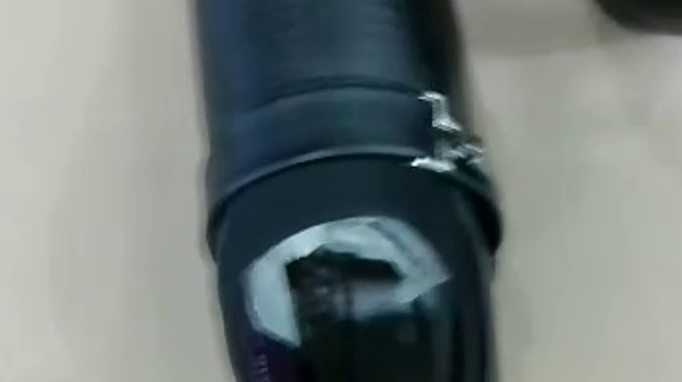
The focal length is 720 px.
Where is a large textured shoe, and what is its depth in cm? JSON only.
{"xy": [351, 202], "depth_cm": 16.7}
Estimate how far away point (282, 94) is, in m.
0.179
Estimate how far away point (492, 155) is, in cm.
26.0
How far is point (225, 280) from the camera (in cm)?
18.1
